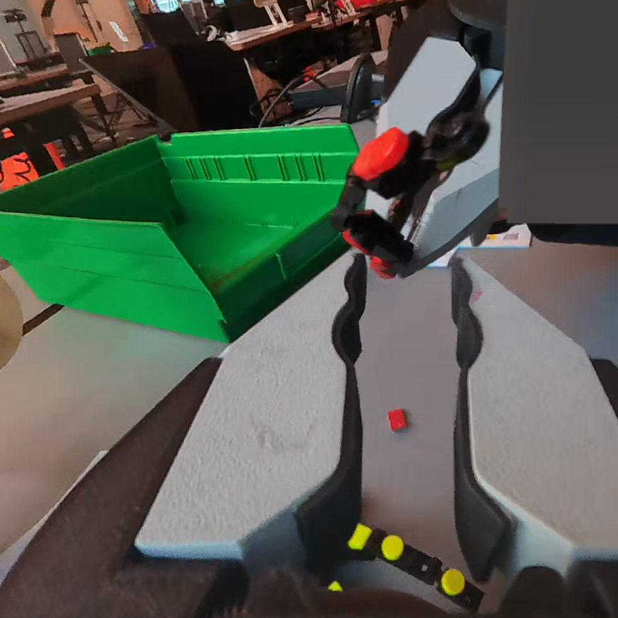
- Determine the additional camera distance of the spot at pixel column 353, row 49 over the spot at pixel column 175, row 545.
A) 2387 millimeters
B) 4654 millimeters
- B) 4654 millimeters
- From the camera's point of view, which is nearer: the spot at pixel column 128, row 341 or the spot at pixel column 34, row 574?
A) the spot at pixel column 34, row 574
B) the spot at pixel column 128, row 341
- A) the spot at pixel column 34, row 574
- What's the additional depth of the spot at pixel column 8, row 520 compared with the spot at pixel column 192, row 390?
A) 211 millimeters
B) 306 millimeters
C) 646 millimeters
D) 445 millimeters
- A) 211 millimeters
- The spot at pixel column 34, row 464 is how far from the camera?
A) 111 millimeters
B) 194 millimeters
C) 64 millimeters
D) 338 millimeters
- D) 338 millimeters
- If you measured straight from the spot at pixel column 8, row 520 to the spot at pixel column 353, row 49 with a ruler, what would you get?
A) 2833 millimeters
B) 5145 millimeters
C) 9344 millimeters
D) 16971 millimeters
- B) 5145 millimeters
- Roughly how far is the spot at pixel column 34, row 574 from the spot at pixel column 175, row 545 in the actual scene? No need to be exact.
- 16 millimeters
